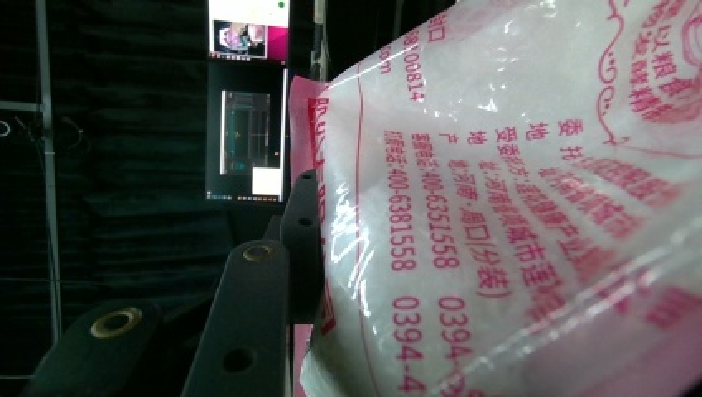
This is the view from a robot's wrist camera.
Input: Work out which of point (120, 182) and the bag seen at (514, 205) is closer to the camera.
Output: the bag seen at (514, 205)
